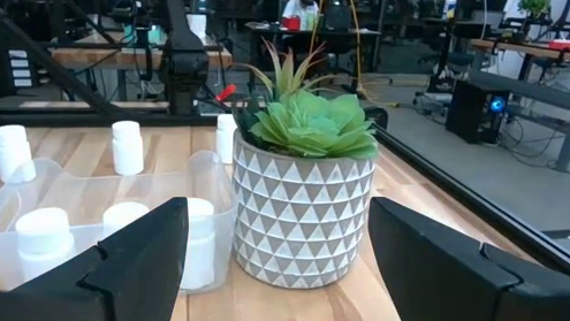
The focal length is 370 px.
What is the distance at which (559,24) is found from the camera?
3402mm

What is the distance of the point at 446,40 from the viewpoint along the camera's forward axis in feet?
12.657

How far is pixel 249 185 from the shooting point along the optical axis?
320 mm

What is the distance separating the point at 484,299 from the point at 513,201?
291.7cm

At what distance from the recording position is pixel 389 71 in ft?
15.354

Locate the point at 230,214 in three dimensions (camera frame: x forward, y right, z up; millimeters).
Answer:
(309, -46, -45)

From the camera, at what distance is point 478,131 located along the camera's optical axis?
3.411 meters

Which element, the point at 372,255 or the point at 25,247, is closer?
the point at 25,247

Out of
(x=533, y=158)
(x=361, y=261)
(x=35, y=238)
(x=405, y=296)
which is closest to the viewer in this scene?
(x=405, y=296)

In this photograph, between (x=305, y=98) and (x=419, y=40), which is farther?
(x=419, y=40)

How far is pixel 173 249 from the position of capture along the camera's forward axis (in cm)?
8.9

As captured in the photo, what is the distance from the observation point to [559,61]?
107.84 inches

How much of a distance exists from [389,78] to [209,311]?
5.000 metres

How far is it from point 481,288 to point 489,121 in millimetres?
3766

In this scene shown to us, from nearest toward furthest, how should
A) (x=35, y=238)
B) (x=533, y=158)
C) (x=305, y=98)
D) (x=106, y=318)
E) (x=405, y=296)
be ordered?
1. (x=106, y=318)
2. (x=405, y=296)
3. (x=35, y=238)
4. (x=305, y=98)
5. (x=533, y=158)

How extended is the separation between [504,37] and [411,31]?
44.39 inches

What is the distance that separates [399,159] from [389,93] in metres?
4.390

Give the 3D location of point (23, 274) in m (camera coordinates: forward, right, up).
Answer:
(0.273, -0.203, -0.089)

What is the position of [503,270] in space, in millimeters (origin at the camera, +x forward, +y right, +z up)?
(67, 37, -19)

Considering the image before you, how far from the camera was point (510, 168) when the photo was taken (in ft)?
10.103

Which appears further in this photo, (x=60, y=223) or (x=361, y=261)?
(x=361, y=261)

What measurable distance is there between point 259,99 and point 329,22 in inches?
146.96

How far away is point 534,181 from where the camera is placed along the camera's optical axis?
2.918 meters
